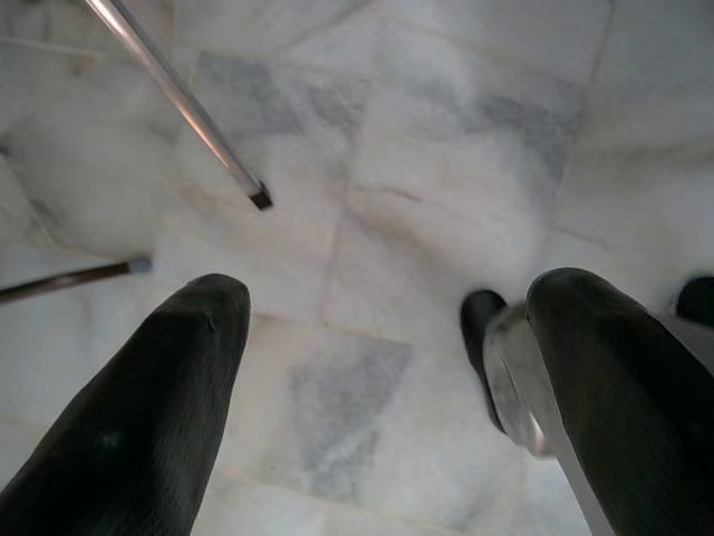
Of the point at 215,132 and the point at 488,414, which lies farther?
the point at 488,414

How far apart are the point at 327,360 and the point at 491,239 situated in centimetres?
27.6

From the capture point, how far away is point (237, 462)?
0.645 metres

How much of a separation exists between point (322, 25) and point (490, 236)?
0.370m

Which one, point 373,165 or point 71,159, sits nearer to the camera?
point 373,165

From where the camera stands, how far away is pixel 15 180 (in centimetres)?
71.2

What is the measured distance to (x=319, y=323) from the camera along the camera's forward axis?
628 millimetres

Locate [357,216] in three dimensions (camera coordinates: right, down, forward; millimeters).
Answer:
(-9, -70, 620)

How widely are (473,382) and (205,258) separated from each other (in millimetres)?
408

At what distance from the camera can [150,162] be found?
2.143ft

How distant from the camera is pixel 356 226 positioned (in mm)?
621

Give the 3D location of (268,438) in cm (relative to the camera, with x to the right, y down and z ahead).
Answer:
(-13.5, 24.2, 63.9)

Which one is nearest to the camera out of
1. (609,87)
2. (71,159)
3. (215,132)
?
(215,132)

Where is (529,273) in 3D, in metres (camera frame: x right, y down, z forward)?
(0.218, 0.008, 0.599)

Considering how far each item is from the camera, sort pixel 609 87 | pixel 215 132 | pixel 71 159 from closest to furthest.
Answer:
pixel 215 132
pixel 609 87
pixel 71 159

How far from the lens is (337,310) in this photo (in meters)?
0.625

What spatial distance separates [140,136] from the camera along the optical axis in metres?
0.658

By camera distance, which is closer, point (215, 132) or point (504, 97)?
point (215, 132)

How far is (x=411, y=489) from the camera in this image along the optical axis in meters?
0.624

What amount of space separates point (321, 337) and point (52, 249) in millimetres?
437

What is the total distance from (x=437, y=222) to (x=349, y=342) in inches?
7.94

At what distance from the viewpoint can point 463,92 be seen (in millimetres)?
604

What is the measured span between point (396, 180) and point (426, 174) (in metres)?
0.041
